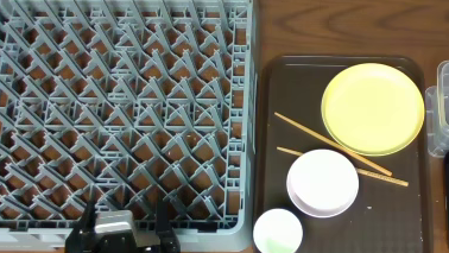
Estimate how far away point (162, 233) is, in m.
0.703
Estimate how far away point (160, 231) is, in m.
0.706
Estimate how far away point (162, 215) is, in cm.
72.6
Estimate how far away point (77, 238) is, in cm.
69.5
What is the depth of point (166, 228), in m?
0.709
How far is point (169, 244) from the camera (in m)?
0.720
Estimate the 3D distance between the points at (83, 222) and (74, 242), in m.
0.034
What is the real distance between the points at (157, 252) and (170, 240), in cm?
3.2
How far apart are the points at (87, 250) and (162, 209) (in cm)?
10.7
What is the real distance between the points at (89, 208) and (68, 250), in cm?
6.6
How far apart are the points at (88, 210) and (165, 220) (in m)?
0.108
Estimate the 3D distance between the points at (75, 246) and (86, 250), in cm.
1.5
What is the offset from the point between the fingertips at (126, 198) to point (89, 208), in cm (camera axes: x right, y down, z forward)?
-4.3, 1.2, -2.4
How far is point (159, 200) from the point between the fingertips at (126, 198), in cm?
5.0
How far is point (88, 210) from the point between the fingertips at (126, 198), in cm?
5.3
